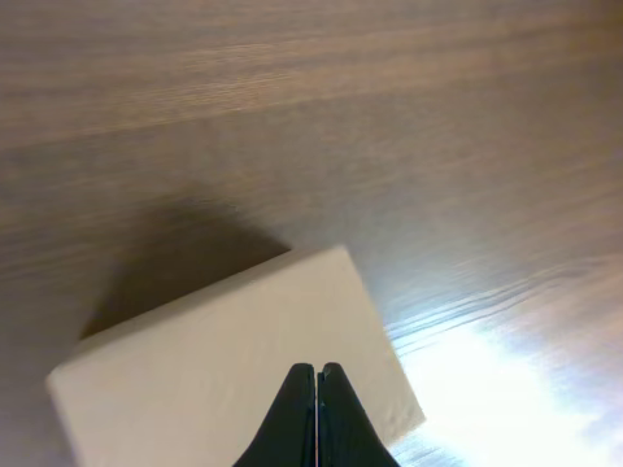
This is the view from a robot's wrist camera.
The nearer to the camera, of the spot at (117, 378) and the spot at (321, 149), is the spot at (117, 378).
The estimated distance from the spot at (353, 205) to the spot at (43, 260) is 26.9 centimetres.
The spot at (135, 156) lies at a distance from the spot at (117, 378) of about 18.7 centimetres.
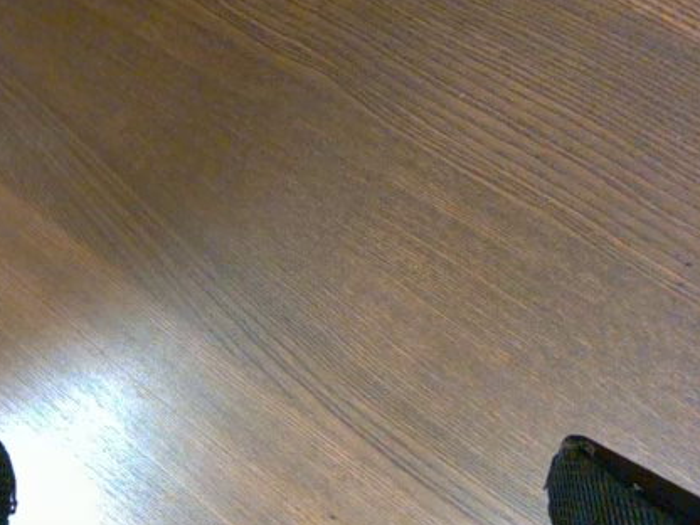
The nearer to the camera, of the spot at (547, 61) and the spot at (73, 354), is the spot at (547, 61).
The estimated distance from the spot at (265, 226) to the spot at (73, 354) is 18.0 centimetres.
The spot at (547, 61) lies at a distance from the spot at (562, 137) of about 4.1 centimetres.
